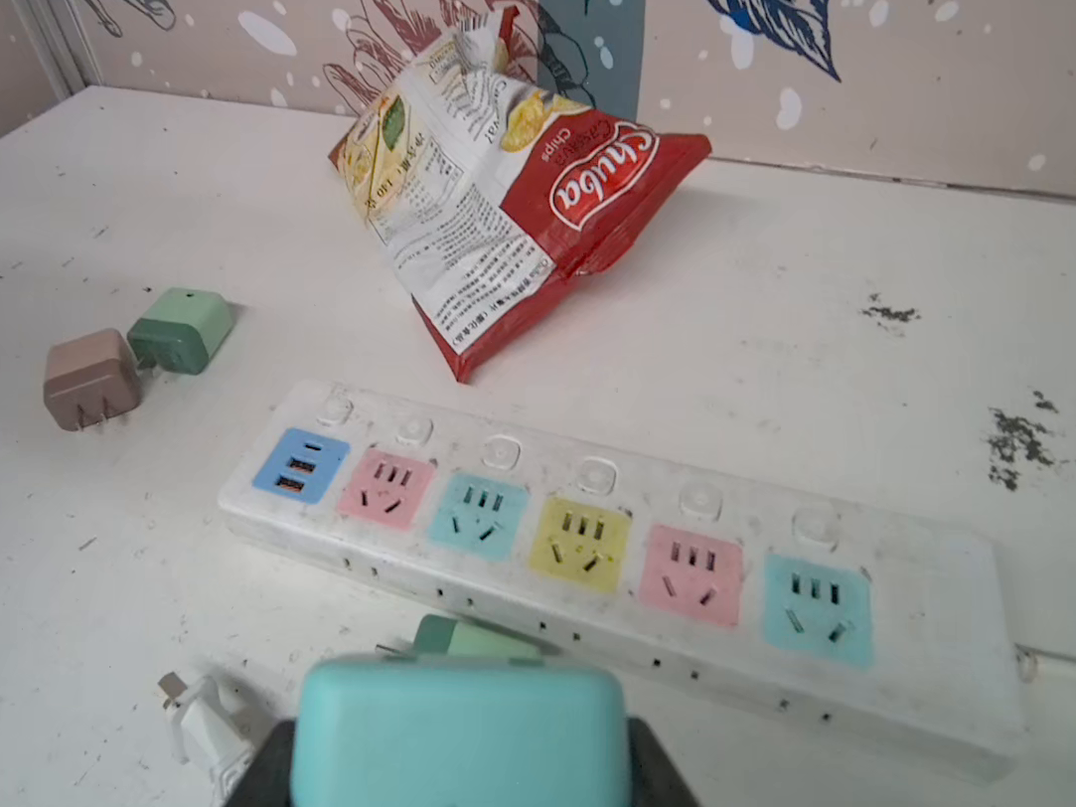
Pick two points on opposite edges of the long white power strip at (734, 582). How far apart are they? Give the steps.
True size ≈ 29.5 cm
Opposite edges: (257, 439), (1016, 667)
Apparent size = √((1016 − 257)² + (667 − 439)²) = 793 px
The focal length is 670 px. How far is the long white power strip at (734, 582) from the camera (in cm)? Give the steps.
Distance from the camera = focal length × true size / apparent size = 670 × 29.5 / 793 = 24.9 cm
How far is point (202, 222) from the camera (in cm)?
51.4
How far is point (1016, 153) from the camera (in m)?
0.465
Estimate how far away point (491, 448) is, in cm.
29.6
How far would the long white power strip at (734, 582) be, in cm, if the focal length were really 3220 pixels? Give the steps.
Distance from the camera = focal length × true size / apparent size = 3220 × 29.5 / 793 = 119.8 cm
